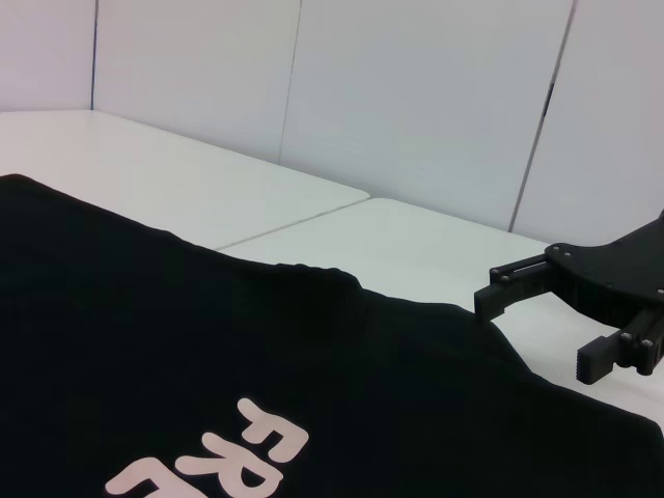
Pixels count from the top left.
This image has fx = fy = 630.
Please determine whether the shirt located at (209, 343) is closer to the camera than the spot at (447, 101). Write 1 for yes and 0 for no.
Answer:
1
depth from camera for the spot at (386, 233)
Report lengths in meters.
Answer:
0.749 m
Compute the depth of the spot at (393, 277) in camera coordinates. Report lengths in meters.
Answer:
0.618 m
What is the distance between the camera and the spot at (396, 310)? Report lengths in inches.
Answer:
20.1 in
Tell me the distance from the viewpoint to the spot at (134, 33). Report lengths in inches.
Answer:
41.0 in
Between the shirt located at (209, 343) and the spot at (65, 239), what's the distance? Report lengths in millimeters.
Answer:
209 mm
